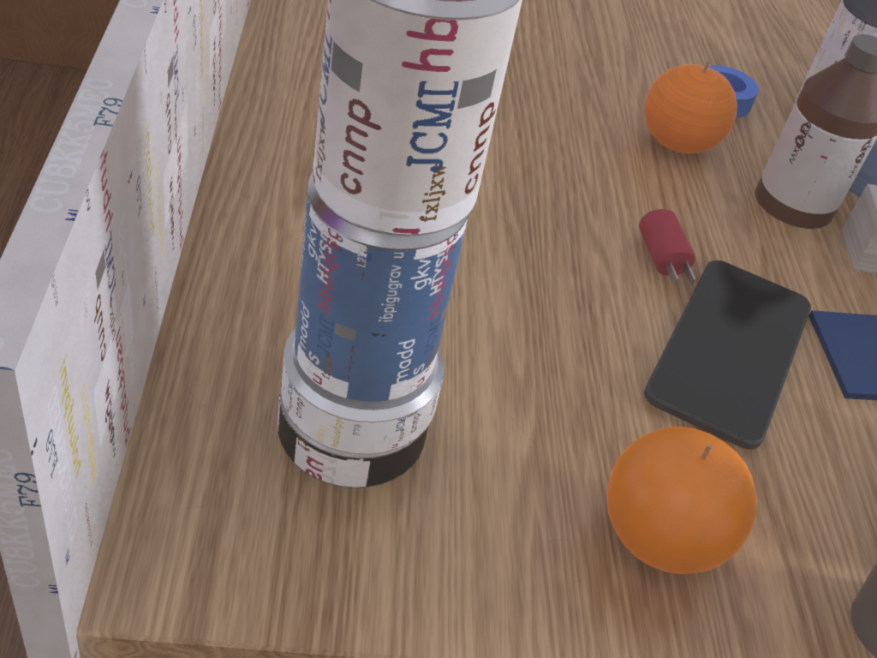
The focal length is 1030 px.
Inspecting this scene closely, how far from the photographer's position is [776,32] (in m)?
1.037

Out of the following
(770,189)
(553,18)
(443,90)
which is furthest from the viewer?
(553,18)

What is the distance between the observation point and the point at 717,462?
52.7cm

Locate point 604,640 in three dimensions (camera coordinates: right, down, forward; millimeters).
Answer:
(84, 158, 526)

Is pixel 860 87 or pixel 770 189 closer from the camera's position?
pixel 860 87

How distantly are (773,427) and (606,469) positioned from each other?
0.123m

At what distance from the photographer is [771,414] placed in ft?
2.123

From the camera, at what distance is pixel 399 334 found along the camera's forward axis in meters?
0.484

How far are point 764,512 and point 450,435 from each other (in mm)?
187

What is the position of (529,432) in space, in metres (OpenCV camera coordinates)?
(0.054, 0.061, 0.616)

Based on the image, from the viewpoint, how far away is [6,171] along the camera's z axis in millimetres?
1854

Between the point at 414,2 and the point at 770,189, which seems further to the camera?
the point at 770,189

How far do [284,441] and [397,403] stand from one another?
8.2cm

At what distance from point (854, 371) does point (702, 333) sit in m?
0.105

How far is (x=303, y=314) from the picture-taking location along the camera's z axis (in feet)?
1.641

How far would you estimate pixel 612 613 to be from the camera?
0.538m

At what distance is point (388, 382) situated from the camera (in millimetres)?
507
